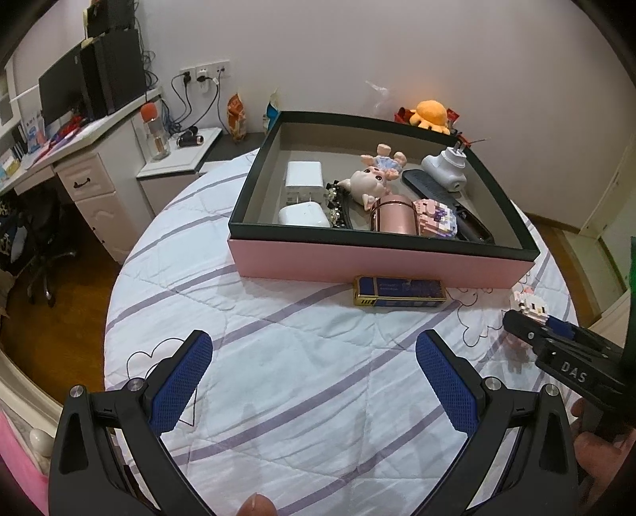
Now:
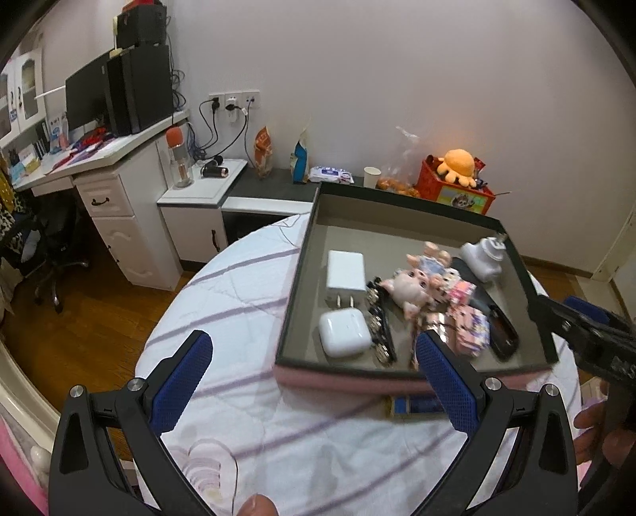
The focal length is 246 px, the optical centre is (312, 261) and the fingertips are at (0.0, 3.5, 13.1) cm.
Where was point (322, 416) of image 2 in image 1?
[285, 303]
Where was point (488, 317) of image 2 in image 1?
[455, 214]
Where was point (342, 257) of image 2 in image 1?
[301, 164]
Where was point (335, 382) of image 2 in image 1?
[295, 260]
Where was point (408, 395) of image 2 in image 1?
[375, 277]
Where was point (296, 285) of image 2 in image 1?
[254, 178]
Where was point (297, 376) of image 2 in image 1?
[253, 251]
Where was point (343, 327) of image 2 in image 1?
[300, 214]
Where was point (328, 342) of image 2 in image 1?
[286, 223]
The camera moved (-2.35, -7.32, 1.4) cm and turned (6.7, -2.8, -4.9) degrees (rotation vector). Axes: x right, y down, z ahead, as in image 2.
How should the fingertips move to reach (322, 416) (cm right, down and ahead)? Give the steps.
In image 1: (285, 303)
Lens distortion: too large to triangulate
Depth ~ 17.0 cm
Right of the camera ~ 0.8 cm
Down from the camera ~ 12.6 cm
From the fingertips = (right, down, depth) - fingertips = (0.8, 12.6, 17.0) - (0.0, 3.5, 13.1) = (0.8, 9.1, 3.9) cm
Would closing now pinch that exact spot? no
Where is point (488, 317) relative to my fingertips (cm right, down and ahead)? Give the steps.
In image 1: (455, 214)
Lens distortion: too large to triangulate
Depth ~ 21.9 cm
Right of the camera ~ 19.9 cm
Down from the camera ~ 6.4 cm
From the fingertips = (right, down, depth) - fingertips = (19.9, 6.4, 21.9) - (0.0, 3.5, 13.1) = (19.9, 2.9, 8.8) cm
Would closing now pinch that exact spot? no
